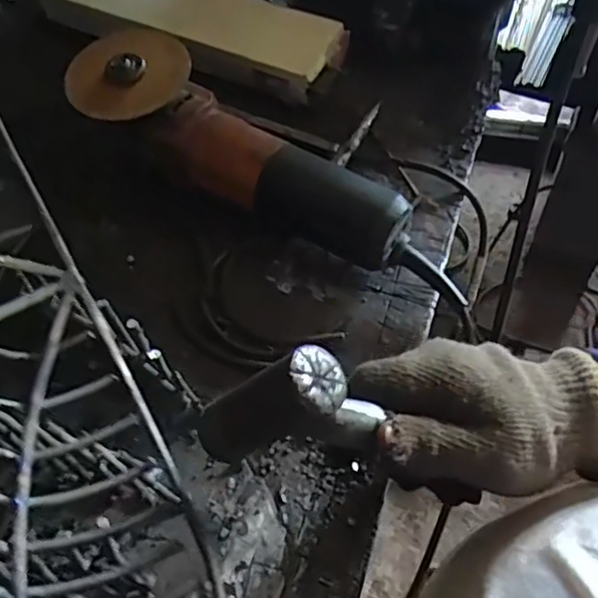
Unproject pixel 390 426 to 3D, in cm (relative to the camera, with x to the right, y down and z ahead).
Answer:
(4.3, 5.9, 29.5)

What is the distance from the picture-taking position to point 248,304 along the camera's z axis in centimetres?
47.2

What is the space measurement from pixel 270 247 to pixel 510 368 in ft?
0.744

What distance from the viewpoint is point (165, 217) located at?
0.522 meters

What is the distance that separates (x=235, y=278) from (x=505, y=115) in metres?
1.481

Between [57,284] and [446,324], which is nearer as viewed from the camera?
[57,284]

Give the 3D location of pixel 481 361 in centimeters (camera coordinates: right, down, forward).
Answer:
(9.2, 3.2, 32.2)

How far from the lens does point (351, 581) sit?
1.181ft

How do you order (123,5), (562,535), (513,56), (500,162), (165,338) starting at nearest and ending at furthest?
(562,535) → (165,338) → (123,5) → (513,56) → (500,162)

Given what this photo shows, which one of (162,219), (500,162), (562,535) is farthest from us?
(500,162)

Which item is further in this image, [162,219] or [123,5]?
[123,5]

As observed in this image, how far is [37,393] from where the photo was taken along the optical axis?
0.295 metres

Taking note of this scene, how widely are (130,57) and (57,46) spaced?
20.0cm

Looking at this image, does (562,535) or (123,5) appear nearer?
(562,535)

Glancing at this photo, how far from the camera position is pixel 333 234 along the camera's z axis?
0.458 m

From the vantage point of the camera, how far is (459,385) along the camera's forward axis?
30.8cm

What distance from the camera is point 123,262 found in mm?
496

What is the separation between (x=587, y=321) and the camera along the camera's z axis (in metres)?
1.483

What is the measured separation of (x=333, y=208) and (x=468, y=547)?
0.771 feet

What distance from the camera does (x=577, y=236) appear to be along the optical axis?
1.481 meters

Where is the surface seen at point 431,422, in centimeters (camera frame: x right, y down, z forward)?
(6.3, 5.9, 30.2)

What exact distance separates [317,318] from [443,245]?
119 mm

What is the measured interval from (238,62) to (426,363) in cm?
37.6
